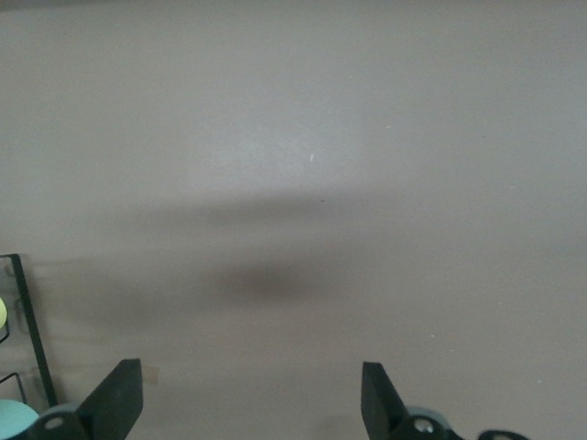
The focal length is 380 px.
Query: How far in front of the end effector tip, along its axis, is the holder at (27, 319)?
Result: 27.7 centimetres
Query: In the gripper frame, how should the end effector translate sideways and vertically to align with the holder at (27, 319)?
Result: 28.9 centimetres to the left, 7.6 centimetres down
